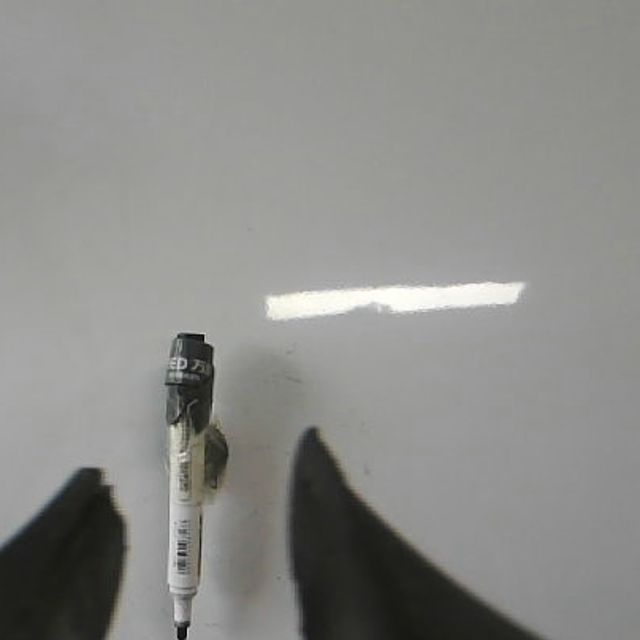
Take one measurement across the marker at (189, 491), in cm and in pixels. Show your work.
Real span ~ 13.1 cm
Endpoints: (189, 333), (189, 624)
Span in the image = 624 - 333 = 291 px
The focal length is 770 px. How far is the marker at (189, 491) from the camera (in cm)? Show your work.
Depth = focal length * real span / span in the image = 770 * 13.1 / 291 = 34.7 cm
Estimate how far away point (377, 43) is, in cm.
36.9
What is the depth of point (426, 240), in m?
0.37
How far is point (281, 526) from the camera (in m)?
0.37
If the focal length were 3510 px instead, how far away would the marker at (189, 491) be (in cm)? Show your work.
Depth = focal length * real span / span in the image = 3510 * 13.1 / 291 = 158.0 cm
